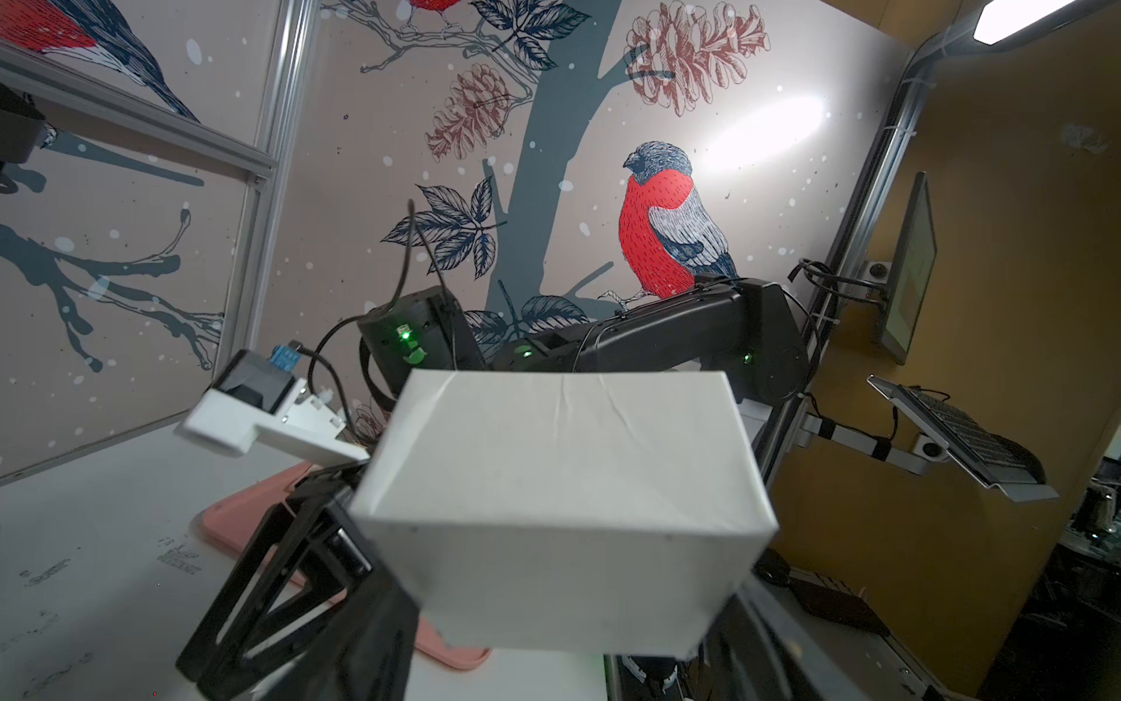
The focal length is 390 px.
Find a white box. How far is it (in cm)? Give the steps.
Position in the image: (562, 507)
Edge pixels: (350, 511), (773, 515)
Span in the image = √((773 - 350)² + (515 - 511)²) = 423 px
Physical span ≈ 7.1 cm
Distance = focal length × physical span / span in the image = 390 × 7.1 / 423 = 6.5 cm
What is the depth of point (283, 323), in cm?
74.3
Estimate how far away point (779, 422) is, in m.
0.720
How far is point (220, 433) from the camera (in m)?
0.199
